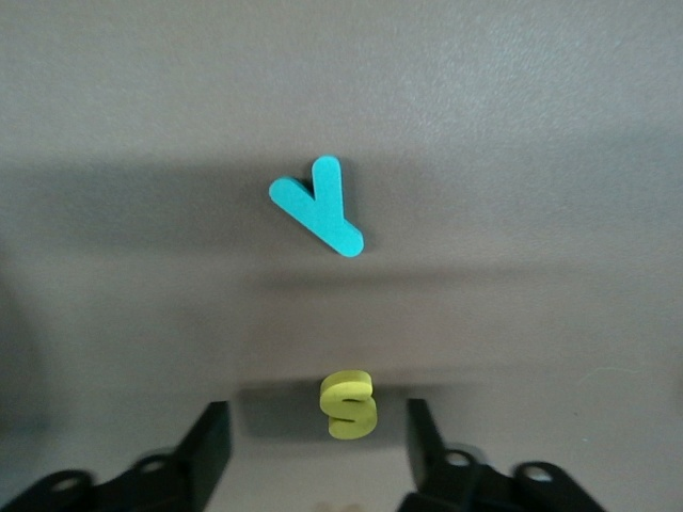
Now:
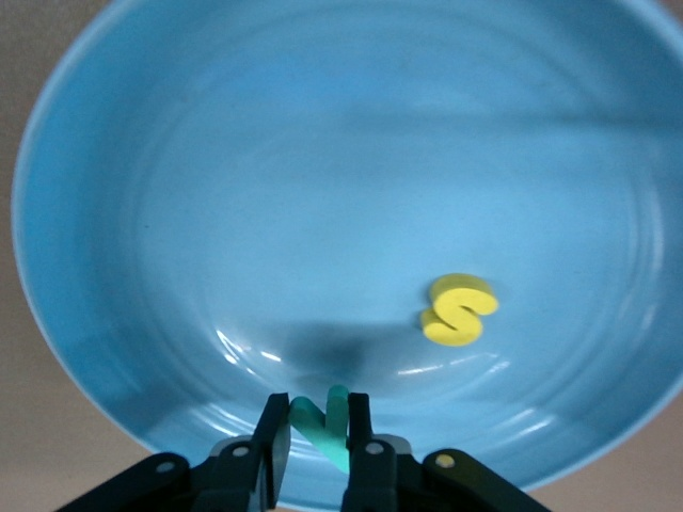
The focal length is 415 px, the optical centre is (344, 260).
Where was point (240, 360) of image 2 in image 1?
out of view
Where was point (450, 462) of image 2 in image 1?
on the gripper
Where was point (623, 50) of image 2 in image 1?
out of view
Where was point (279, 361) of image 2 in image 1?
out of view
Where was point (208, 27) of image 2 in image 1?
out of view
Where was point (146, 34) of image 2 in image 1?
out of view
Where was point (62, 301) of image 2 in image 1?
out of view
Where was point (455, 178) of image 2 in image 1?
out of view
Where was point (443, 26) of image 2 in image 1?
out of view
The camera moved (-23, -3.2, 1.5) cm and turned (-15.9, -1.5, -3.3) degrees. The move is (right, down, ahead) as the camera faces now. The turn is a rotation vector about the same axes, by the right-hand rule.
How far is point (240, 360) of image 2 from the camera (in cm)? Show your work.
Match in image 1: out of view, so can't triangulate
Estimated depth ≈ 15.2 cm
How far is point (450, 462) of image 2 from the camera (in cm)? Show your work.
Match in image 1: it moves with the camera, so can't triangulate
Estimated depth ≈ 10.8 cm
